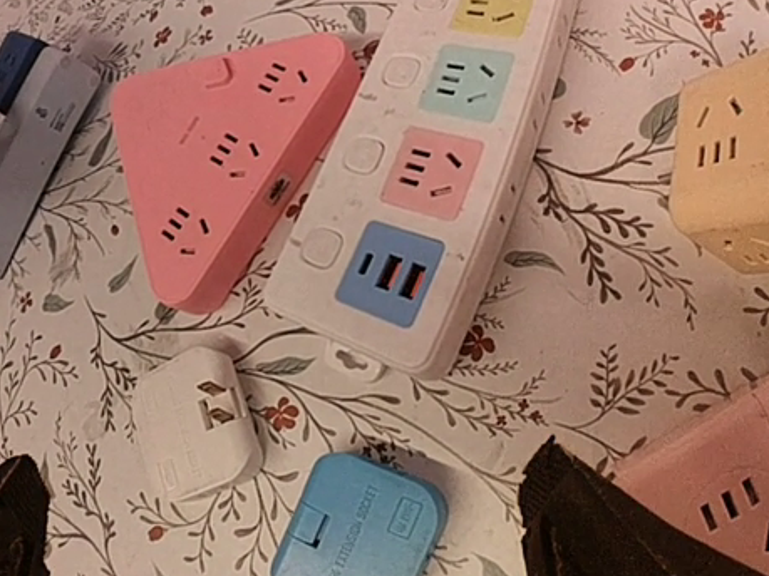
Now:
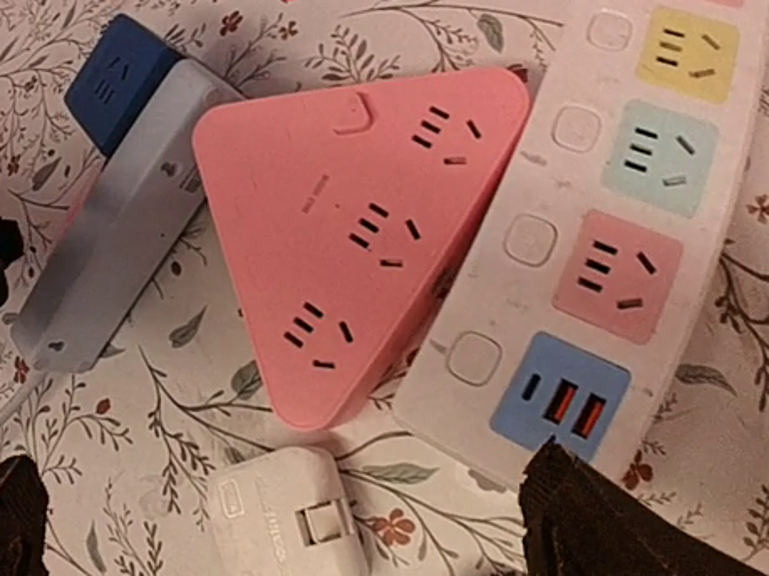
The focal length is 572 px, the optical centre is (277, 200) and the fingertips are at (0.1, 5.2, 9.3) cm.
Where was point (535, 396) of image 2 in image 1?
[369, 270]
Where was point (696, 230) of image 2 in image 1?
[494, 131]
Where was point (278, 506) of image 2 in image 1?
[185, 398]
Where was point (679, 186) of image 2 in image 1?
[481, 101]
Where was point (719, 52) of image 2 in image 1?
[519, 0]
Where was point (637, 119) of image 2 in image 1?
[448, 58]
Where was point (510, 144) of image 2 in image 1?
[331, 84]
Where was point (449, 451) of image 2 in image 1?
[305, 322]
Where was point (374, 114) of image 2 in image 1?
[233, 72]
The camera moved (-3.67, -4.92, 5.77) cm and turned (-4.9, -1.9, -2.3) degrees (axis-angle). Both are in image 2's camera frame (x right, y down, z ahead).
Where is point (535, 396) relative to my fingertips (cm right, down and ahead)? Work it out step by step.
Same point in image 1: (369, 270)
Lens distortion: too large to triangulate
Depth by eye ≈ 15.2 cm
Right of the camera ≈ 7.7 cm
Down from the camera ≈ 5.8 cm
From the fingertips = (right, down, depth) - fingertips = (7.7, 5.8, 15.2) - (0.1, 5.2, 9.3) = (7.6, 0.6, 5.9) cm
Between the fingers? no
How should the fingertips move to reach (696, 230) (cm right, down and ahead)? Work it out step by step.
Same point in image 1: (494, 131)
Lens distortion: too large to triangulate
Depth by eye ≈ 14.1 cm
Right of the camera ≈ 12.7 cm
Down from the camera ≈ 0.9 cm
From the fingertips = (right, down, depth) - fingertips = (12.7, 0.9, 14.1) - (0.1, 5.2, 9.3) = (12.6, -4.3, 4.8) cm
Between the fingers? no
